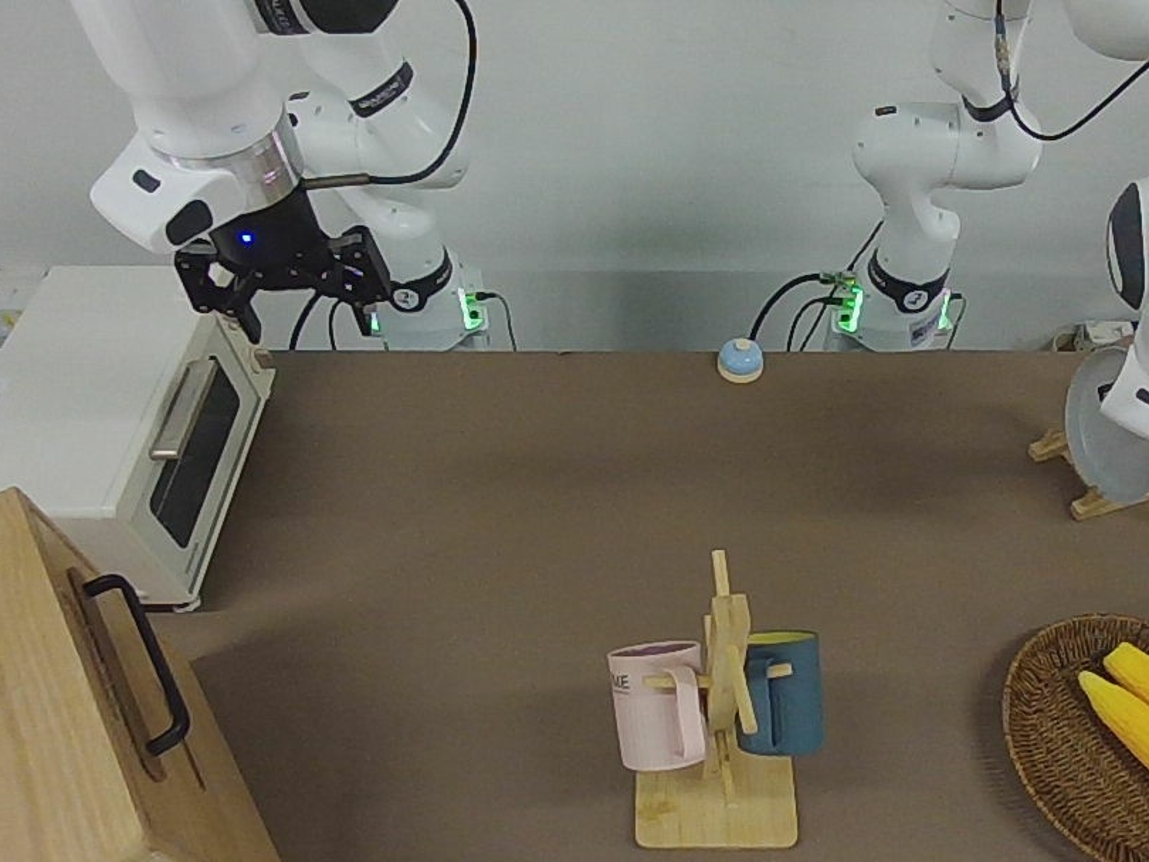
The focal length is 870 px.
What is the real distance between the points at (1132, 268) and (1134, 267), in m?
0.002
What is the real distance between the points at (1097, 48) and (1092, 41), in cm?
1.2
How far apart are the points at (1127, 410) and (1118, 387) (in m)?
0.023
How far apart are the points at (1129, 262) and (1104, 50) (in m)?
0.221
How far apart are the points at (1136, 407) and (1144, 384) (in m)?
0.022
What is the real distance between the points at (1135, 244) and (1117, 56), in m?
0.206
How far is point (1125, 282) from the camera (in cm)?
75.9
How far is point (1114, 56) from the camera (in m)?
0.811
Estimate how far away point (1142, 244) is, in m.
0.739
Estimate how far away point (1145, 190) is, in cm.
74.4
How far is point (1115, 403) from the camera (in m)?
0.832
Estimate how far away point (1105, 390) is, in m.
0.942
